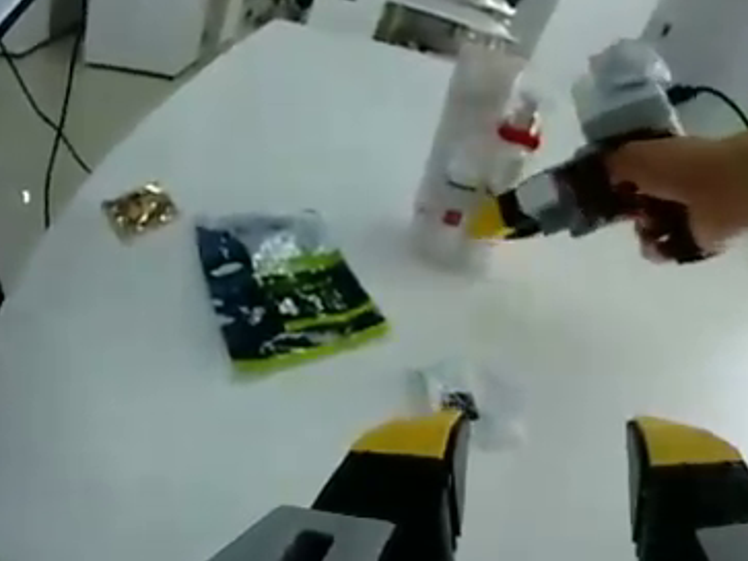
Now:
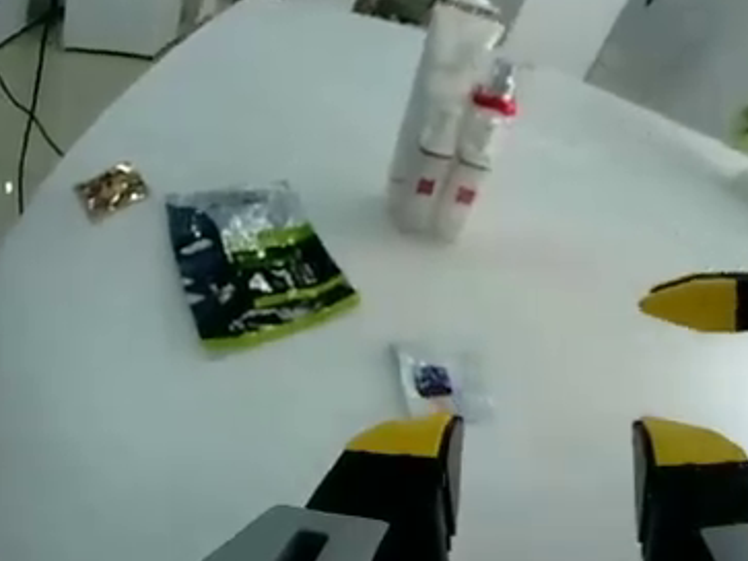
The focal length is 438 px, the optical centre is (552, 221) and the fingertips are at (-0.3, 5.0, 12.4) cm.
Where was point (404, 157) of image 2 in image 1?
[431, 188]
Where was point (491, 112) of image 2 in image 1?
[518, 146]
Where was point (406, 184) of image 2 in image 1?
[433, 215]
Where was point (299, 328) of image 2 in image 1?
[329, 353]
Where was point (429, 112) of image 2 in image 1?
[456, 144]
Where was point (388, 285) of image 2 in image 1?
[417, 313]
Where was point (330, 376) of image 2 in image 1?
[359, 400]
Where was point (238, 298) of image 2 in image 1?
[268, 321]
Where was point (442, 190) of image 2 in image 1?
[468, 222]
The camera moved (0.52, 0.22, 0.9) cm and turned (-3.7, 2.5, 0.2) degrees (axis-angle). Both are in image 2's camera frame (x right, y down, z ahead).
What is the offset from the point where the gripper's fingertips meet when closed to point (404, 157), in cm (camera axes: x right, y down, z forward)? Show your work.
Same point in image 1: (431, 188)
Lens distortion: small
Corrected for the turn = (431, 188) rotated by (3.7, -2.5, -0.2) degrees = (409, 159)
Disparity in x = 409 - 404 = 5 px, too small to triangulate
Depth: about 34.2 cm
Right of the camera: about -12.1 cm
Down from the camera: about -5.3 cm
From the fingertips = (right, down, depth) - fingertips = (-12.1, -5.3, 34.2) - (-0.3, 5.0, 12.4) = (-11.8, -10.3, 21.8) cm
Between the fingers? no
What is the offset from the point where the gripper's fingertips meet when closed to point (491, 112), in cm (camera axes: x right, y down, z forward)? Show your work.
Same point in image 1: (518, 146)
Lens distortion: small
Corrected for the turn = (518, 146) rotated by (3.7, -2.5, -0.2) degrees = (498, 116)
Disparity in x = 498 - 491 = 7 px, too small to triangulate
Depth: about 34.9 cm
Right of the camera: about -5.0 cm
Down from the camera: about -9.0 cm
From the fingertips = (right, down, depth) - fingertips = (-5.0, -9.0, 34.9) - (-0.3, 5.0, 12.4) = (-4.7, -14.0, 22.5) cm
Between the fingers? no
